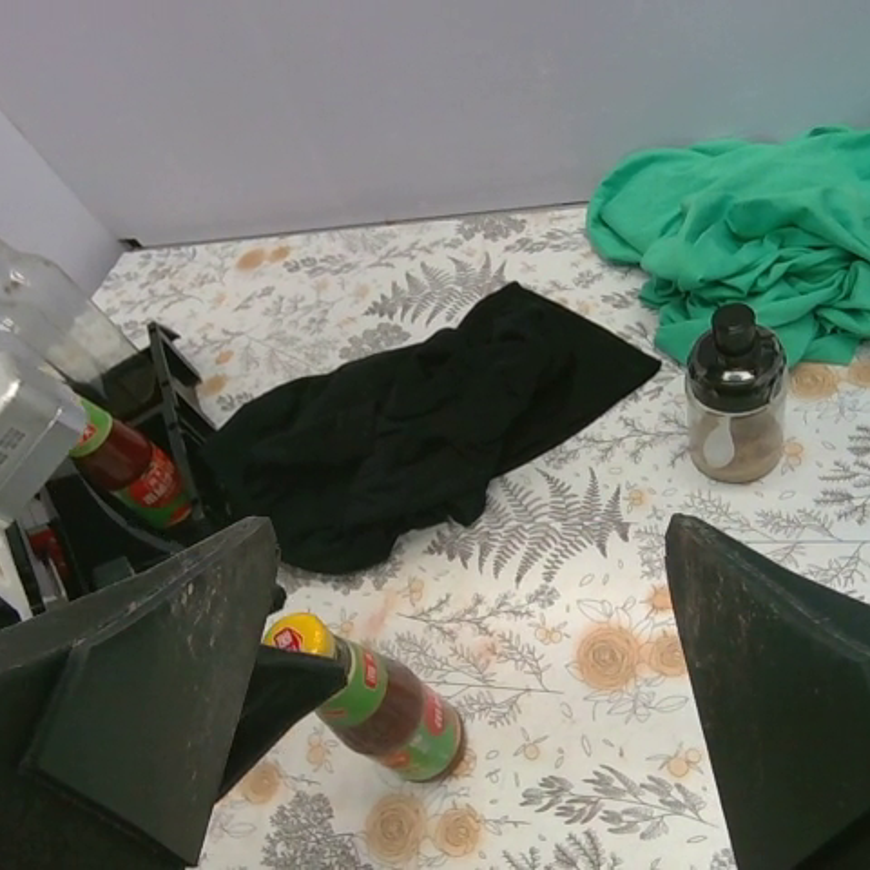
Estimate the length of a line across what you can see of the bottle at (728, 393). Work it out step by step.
Physical span ≈ 5.9 cm
Endpoints: (687, 393), (785, 393)
Apparent span = 785 - 687 = 98 px
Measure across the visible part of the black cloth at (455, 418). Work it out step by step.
Physical span ≈ 35.7 cm
Endpoints: (241, 514), (626, 343)
Apparent span = √((626 - 241)² + (514 - 343)²) = 421 px
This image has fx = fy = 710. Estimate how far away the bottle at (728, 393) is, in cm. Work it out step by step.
Depth = focal length · physical span / apparent span = 710 · 5.9 / 98 = 42.7 cm
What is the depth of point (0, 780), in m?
0.07
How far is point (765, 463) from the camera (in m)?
0.49
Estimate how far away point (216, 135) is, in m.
0.81
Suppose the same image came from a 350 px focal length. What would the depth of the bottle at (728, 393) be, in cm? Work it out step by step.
Depth = focal length · physical span / apparent span = 350 · 5.9 / 98 = 21.1 cm
